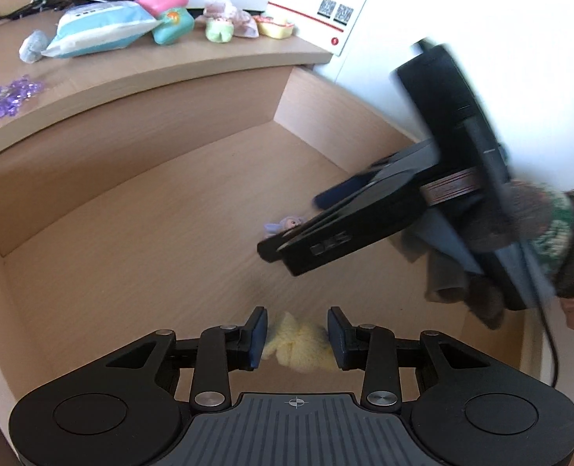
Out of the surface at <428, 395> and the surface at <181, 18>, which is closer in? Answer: the surface at <428, 395>
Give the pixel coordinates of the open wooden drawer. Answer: <99, 203>
